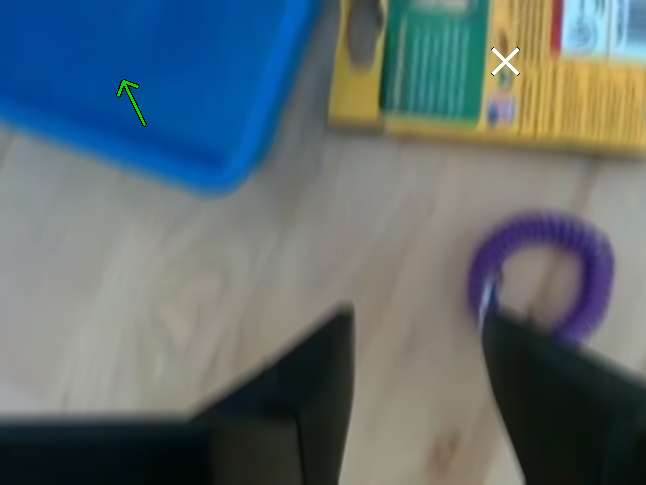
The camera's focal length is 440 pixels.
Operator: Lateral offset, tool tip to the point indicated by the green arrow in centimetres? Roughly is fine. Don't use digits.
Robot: Ten centimetres left
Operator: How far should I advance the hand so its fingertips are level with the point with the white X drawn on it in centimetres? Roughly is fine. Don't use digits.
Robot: Six centimetres
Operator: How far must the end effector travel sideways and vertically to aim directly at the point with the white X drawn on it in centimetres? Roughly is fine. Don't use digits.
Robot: Three centimetres right; six centimetres up
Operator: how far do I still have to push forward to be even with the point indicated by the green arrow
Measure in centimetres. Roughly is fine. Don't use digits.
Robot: Six centimetres
